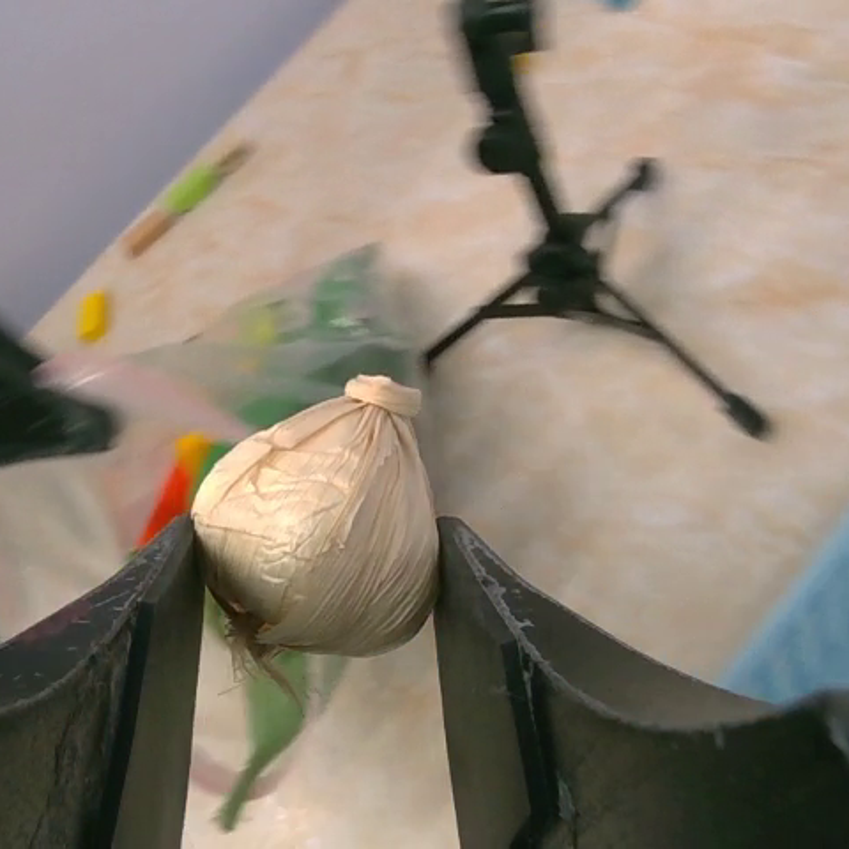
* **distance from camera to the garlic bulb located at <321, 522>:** 5 in
